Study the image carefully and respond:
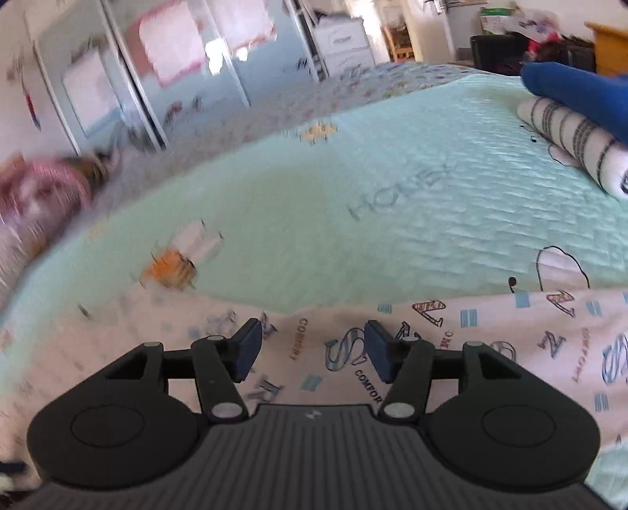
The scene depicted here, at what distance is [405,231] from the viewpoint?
0.778 feet

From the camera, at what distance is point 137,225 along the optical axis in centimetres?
48.4

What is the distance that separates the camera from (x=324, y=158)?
410 mm

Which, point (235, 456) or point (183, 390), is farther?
point (183, 390)

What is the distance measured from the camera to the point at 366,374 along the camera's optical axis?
0.496 feet

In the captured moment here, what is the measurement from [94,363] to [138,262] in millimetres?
171

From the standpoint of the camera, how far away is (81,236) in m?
0.623

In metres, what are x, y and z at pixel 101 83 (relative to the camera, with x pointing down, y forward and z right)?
(-1.283, 1.432, -1.592)

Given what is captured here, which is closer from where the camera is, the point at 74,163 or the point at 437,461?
the point at 437,461

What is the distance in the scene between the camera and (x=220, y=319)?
22.3cm

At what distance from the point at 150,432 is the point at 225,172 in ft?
1.757

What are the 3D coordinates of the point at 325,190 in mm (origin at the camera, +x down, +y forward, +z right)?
(-76, 333, 10)

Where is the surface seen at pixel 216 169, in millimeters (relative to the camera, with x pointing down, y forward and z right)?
(-179, 559, -205)

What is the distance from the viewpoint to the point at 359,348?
0.163 m

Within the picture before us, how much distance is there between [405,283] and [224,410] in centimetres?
16.3

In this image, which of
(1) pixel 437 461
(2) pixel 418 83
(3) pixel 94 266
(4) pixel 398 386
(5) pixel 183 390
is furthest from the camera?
(2) pixel 418 83

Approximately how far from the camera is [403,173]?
310 millimetres

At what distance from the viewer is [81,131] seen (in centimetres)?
158.9

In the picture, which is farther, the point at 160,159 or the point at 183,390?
the point at 160,159

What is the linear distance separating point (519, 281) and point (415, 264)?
0.255ft

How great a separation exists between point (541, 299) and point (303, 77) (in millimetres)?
2119

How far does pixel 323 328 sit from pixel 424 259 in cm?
9.1

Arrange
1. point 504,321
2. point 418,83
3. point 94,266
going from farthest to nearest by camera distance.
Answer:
point 418,83
point 94,266
point 504,321
